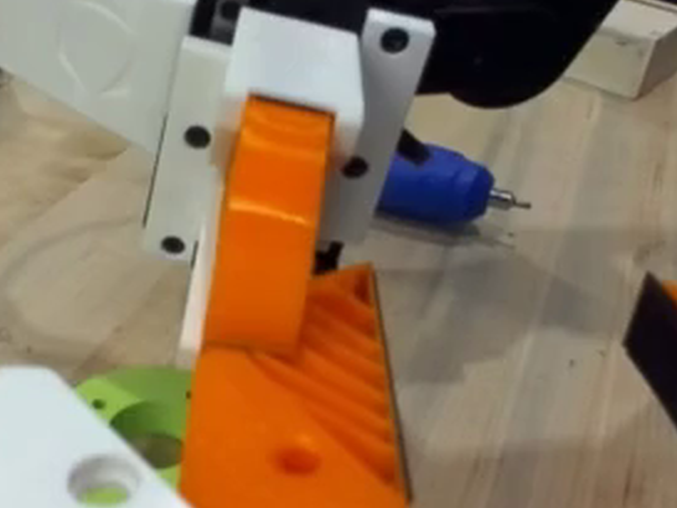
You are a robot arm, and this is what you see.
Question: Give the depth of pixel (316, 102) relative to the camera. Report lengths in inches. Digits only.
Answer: 6.0

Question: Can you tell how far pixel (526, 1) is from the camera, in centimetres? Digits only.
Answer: 30.8

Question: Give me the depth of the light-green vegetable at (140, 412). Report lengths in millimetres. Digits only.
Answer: 358

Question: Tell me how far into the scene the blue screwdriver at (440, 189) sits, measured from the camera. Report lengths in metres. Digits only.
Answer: 0.534

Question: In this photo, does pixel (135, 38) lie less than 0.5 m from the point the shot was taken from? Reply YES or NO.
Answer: YES

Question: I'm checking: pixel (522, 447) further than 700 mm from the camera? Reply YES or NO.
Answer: NO

